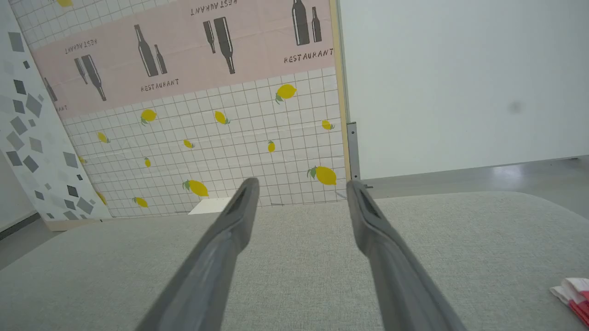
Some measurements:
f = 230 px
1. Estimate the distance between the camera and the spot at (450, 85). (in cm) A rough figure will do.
92 centimeters
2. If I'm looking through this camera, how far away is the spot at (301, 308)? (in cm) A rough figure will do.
24 centimeters
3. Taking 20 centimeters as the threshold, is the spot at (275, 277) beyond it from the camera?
Yes
